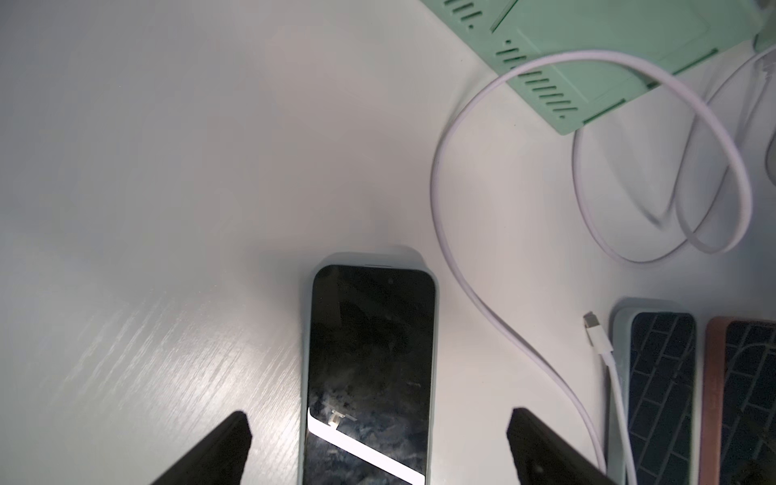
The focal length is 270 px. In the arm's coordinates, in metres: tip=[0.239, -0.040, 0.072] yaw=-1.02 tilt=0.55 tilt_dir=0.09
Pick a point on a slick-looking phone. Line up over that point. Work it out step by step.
Slick-looking phone: at (372, 336)
Going straight down, the gripper lands at: (353, 361)
Offset right in the picture ≈ 0.011 m
Offset up in the picture ≈ 0.012 m
Picture right, in the arm's axes = (cos(yaw), sin(yaw)) = (cos(-1.02), sin(-1.02)) = (0.523, -0.852)
Picture up, in the arm's axes = (-sin(yaw), cos(yaw)) = (0.852, 0.523)
Move = offset right × picture right + offset up × picture up = 0.011 × (0.523, -0.852) + 0.012 × (0.852, 0.523) = (0.016, -0.003) m
Goal = tip + move = (0.239, -0.040) + (0.016, -0.003) = (0.255, -0.043) m
Length of the move = √(0.016² + (-0.003)²) = 0.016 m
Lined up already (within 0.02 m)? 0.016 < 0.02, so yes
